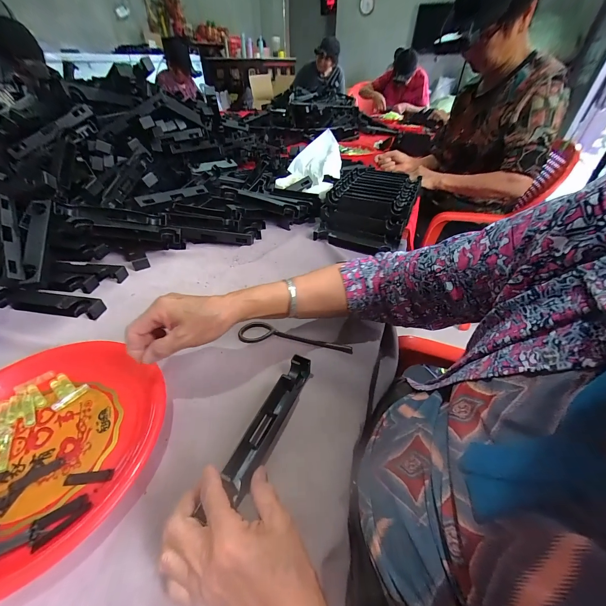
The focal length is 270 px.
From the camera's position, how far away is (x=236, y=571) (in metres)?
0.193

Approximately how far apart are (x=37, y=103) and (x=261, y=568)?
0.905 metres

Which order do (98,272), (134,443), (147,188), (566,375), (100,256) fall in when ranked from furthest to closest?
(147,188) > (100,256) > (98,272) > (134,443) > (566,375)

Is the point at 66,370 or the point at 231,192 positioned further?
the point at 231,192

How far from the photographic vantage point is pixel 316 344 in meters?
0.412

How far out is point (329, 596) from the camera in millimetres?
241

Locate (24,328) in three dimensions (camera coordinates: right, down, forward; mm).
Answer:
(-448, 41, 435)

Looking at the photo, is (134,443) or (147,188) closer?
(134,443)

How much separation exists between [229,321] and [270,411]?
12.2 cm

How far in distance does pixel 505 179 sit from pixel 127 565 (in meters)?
1.081

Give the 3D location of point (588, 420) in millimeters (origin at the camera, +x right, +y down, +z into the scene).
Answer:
(166, 68, 157)

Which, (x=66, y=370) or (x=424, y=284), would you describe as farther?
(x=66, y=370)

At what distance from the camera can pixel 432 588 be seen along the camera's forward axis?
0.739ft

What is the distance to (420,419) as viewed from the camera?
31.6cm

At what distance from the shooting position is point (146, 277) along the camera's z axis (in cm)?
54.3

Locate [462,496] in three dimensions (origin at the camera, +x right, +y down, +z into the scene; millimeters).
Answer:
(125, 152, 212)

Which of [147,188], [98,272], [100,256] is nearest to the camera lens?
[98,272]

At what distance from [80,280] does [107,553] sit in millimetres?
447

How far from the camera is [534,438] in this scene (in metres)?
0.179

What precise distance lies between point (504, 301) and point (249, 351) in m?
0.324

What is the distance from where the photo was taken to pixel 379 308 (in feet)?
1.268

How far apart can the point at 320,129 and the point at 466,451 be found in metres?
1.812

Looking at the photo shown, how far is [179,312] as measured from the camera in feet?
0.980
